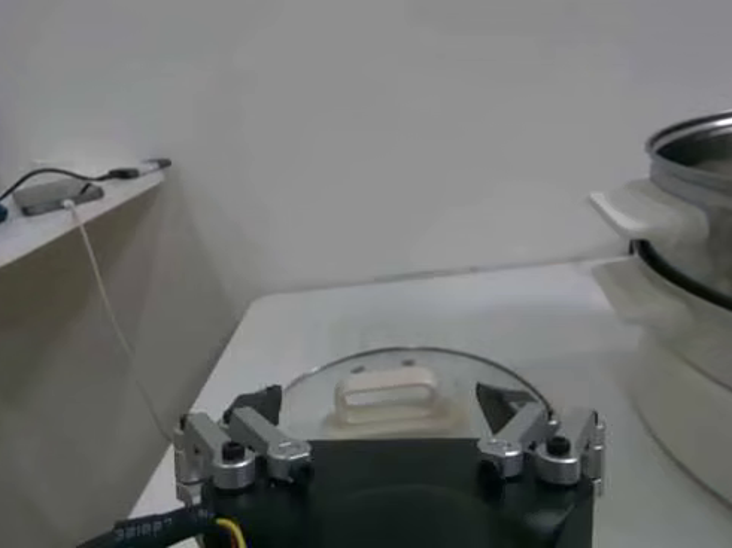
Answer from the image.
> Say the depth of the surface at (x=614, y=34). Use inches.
about 23.5 inches
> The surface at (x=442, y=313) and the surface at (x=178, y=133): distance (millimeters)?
about 433 millimeters
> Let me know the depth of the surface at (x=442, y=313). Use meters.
about 0.615 meters
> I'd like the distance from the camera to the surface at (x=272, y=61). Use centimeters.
about 63.1 centimeters
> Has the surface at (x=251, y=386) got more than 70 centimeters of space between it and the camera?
no
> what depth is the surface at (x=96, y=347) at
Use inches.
about 32.0 inches
